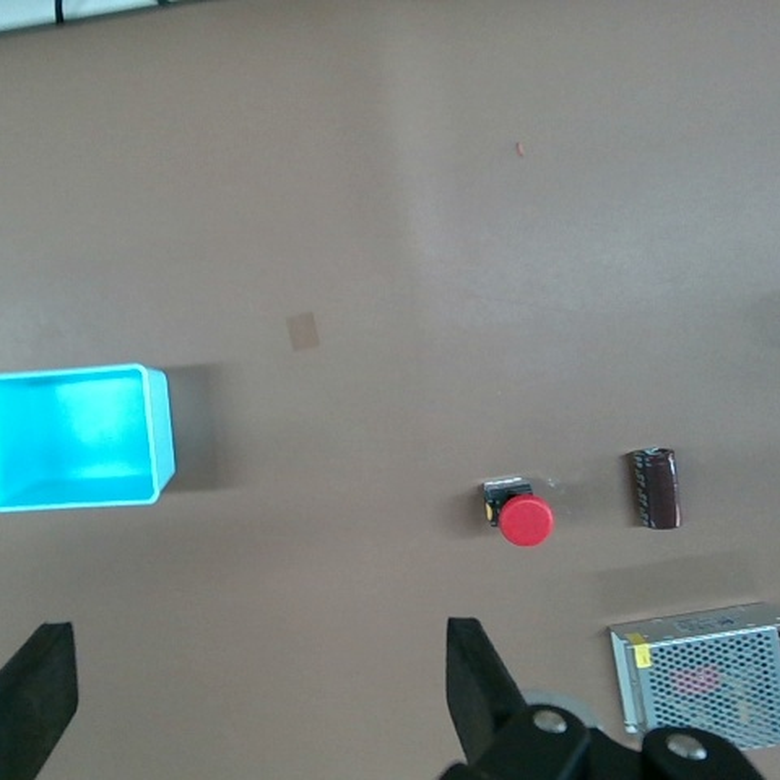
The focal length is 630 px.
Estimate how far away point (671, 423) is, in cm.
51.5
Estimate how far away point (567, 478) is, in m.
0.525
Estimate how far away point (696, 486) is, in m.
0.517
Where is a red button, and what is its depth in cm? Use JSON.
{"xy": [528, 520], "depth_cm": 45.4}
